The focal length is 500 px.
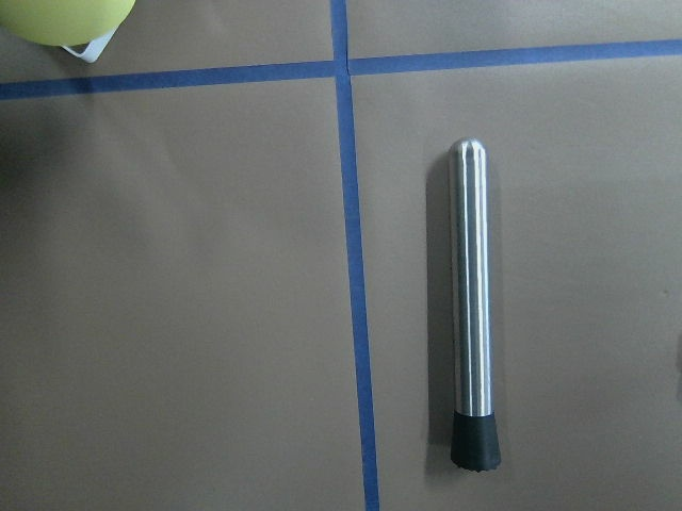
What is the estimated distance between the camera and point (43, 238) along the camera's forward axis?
31.5 cm

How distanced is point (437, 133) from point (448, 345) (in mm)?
139

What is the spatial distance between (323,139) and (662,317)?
0.845 feet

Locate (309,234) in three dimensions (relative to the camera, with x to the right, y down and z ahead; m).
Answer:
(-0.021, -0.015, 0.321)

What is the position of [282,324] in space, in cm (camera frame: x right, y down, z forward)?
(-3.9, 4.3, 32.7)

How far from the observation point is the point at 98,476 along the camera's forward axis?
0.333 m

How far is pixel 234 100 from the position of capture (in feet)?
1.016

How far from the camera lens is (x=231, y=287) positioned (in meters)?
0.323

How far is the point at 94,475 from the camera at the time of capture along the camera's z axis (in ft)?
1.093

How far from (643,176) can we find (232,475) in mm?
338

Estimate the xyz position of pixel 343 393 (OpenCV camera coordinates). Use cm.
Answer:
(0.1, 9.1, 33.3)

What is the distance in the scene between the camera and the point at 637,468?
0.347 m

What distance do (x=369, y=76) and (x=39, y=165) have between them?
0.701 feet

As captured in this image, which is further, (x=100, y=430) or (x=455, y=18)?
(x=100, y=430)

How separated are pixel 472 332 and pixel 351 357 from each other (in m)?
0.081

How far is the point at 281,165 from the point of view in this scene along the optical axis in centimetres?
31.5

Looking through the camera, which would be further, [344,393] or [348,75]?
[344,393]

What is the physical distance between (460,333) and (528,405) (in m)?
0.076

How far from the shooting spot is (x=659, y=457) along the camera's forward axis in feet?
1.138

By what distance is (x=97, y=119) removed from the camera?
0.308m
